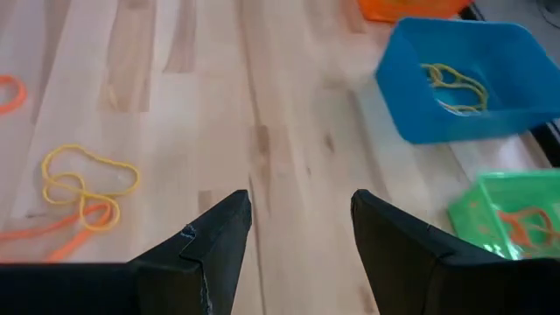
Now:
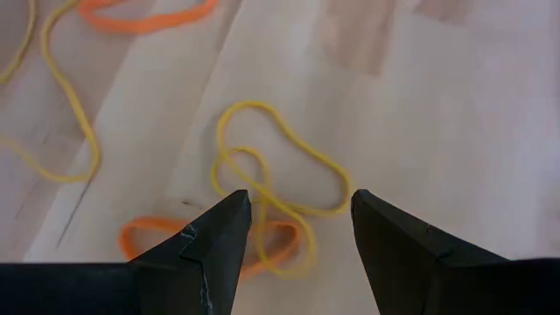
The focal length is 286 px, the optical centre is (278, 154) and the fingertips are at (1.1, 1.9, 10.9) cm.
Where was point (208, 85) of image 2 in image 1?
[31, 145]
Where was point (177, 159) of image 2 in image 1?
[16, 193]
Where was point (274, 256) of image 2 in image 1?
[96, 224]
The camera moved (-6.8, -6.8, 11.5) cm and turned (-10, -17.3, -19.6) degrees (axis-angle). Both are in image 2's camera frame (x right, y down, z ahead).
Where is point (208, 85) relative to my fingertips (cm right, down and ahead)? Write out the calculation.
In image 1: (31, 145)
Lens distortion: small
Corrected for the turn = (31, 145) rotated by (10, 17.3, 19.6) degrees = (168, 42)
Shift in y = 42 − 85 = -43 px
Pixels from centre = 42 − 154 = -112 px
Depth = (focal length × move down − pixels from centre × move ahead) / shift = (286 × (-6.8) − (-112) × 11.5) / (-43) = (-1944.8 − (-1288)) / (-43) = -656.8 / (-43) = 15.3 cm
Right of the camera = (x − centre x) × depth / focal length = (208 − 278) × 15.3 / 286 = -3.7 cm
Down from the camera = (y − centre y) × depth / focal length = (85 − 154) × 15.3 / 286 = -3.7 cm
Offset = (right, down, depth) − fingertips = (-3.7, -3.7, 15.3) − (1.1, 1.9, 10.9) = (-4.8, -5.6, 4.4) cm
Between the fingers? no
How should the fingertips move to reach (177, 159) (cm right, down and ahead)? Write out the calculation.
In image 1: (16, 193)
Lens distortion: small
Corrected for the turn = (16, 193) rotated by (10, 17.3, 19.6) degrees = (149, 79)
Shift in y = 79 − 159 = -80 px
Pixels from centre = 79 − 154 = -75 px
Depth = (focal length × move down − pixels from centre × move ahead) / shift = (286 × (-6.8) − (-75) × 11.5) / (-80) = (-1944.8 − (-862.5)) / (-80) = -1082.3 / (-80) = 13.5 cm
Right of the camera = (x − centre x) × depth / focal length = (177 − 278) × 13.5 / 286 = -4.8 cm
Down from the camera = (y − centre y) × depth / focal length = (159 − 154) × 13.5 / 286 = 0.2 cm
Offset = (right, down, depth) − fingertips = (-4.8, 0.2, 13.5) − (1.1, 1.9, 10.9) = (-5.9, -1.7, 2.6) cm
Between the fingers? no
